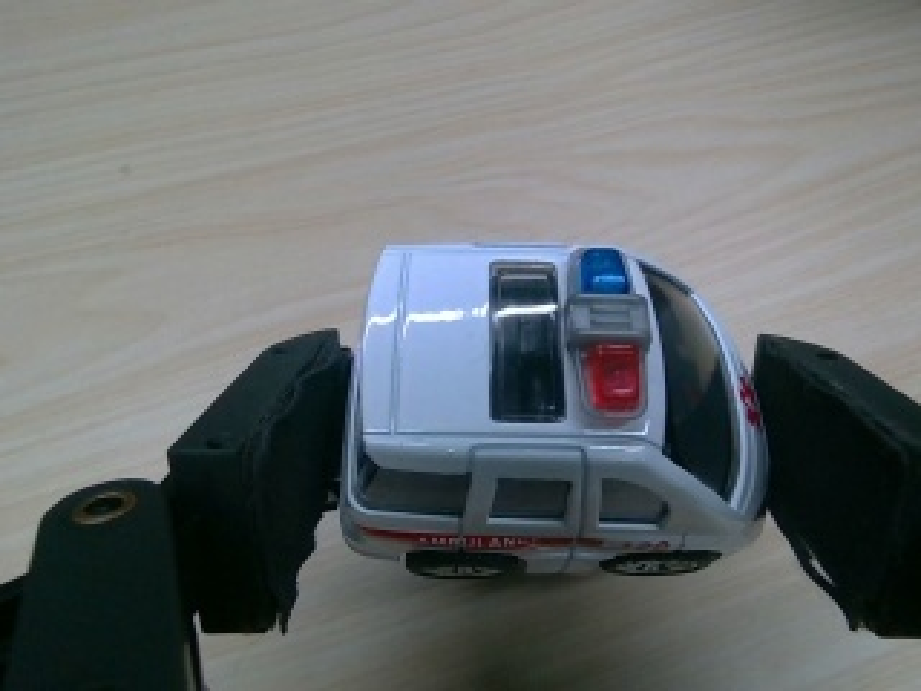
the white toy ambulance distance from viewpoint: 74 millimeters
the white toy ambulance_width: 53 millimeters
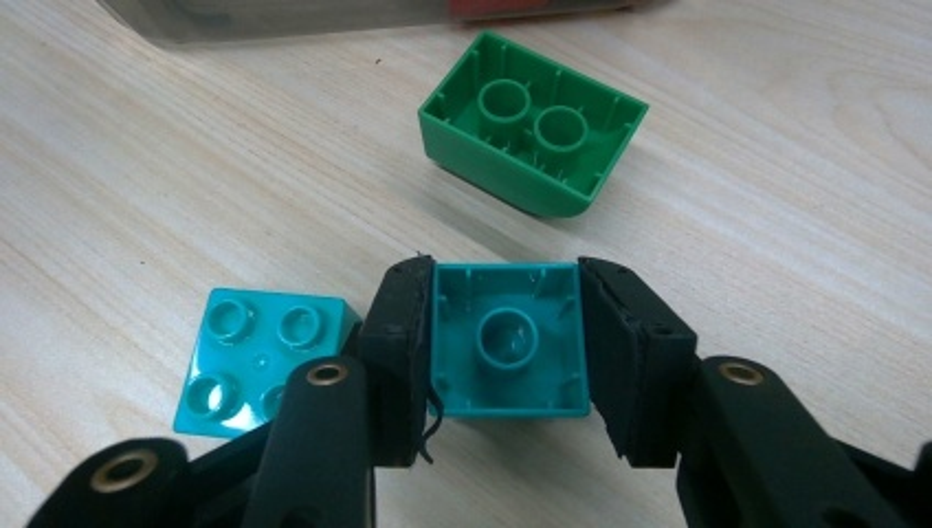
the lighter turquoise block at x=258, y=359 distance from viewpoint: 102 millimeters
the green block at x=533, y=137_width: 47 millimeters
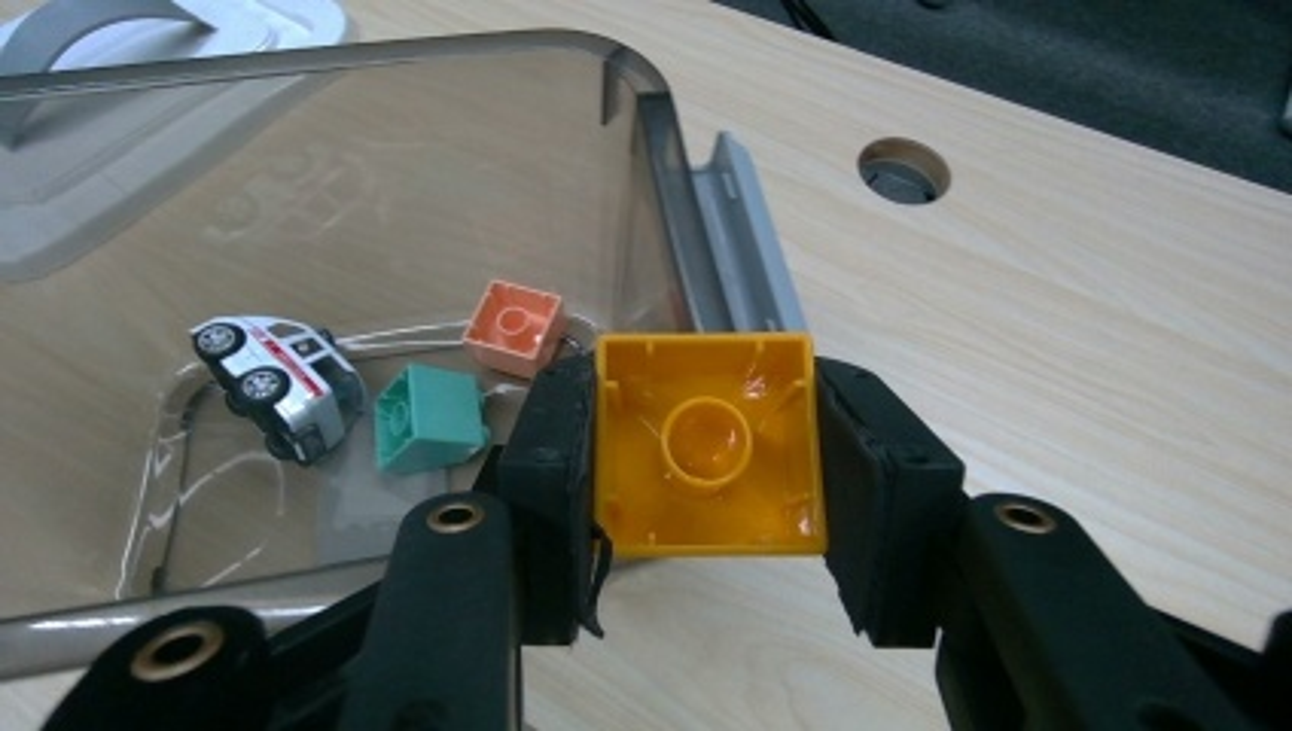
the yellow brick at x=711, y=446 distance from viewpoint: 97 millimeters
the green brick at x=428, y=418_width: 43 millimeters
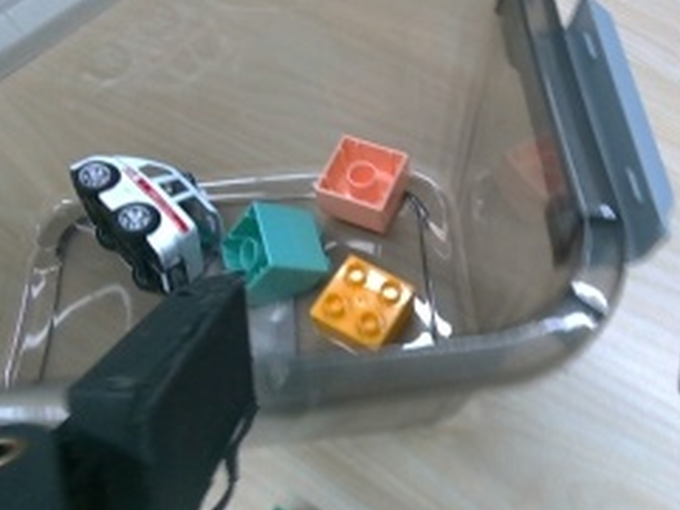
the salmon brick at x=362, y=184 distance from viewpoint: 266 millimeters
